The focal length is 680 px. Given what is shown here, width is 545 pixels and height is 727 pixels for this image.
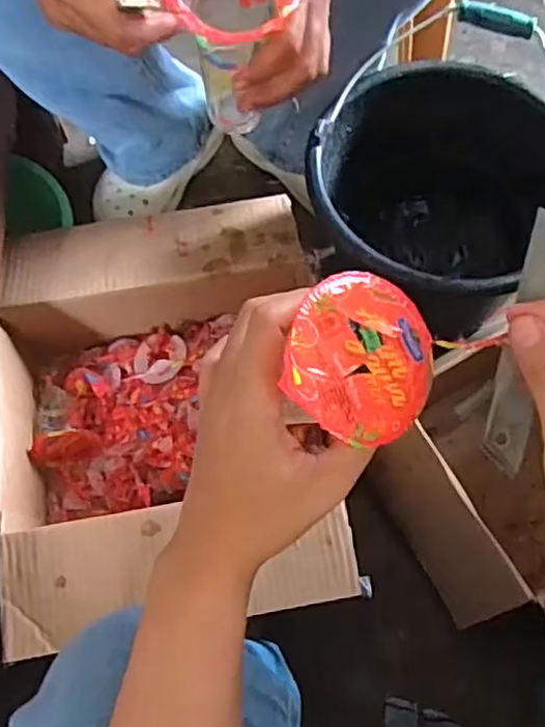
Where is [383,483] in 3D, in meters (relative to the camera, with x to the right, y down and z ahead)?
(0.124, 0.134, 0.728)

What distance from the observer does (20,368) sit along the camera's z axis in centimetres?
77.6

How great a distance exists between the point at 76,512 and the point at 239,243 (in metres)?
0.355

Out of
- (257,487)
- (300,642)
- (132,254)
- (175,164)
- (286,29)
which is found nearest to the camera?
(257,487)

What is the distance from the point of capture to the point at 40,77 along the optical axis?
696 millimetres

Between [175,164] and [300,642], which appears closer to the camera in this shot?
[300,642]

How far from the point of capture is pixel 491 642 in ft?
2.210

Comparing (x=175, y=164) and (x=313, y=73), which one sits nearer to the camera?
(x=313, y=73)

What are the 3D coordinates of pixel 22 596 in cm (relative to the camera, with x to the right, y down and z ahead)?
(-22.9, 21.8, 63.4)

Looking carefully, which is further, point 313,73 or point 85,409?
point 85,409

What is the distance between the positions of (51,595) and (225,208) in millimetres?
459

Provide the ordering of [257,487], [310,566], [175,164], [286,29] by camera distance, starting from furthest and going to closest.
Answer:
1. [175,164]
2. [310,566]
3. [286,29]
4. [257,487]

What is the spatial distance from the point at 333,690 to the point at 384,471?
0.235 m

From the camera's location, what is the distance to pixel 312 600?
0.617 metres

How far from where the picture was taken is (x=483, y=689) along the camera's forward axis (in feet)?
2.184

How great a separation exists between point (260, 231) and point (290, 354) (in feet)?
1.714

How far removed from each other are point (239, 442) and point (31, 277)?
0.529 meters

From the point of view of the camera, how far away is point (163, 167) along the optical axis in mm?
877

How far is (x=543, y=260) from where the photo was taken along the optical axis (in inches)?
10.53

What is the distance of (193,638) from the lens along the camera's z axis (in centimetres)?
27.9

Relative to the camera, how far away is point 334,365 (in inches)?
10.81

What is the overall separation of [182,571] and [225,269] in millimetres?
483

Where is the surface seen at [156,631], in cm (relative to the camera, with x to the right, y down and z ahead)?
(-4.8, 11.5, 28.6)
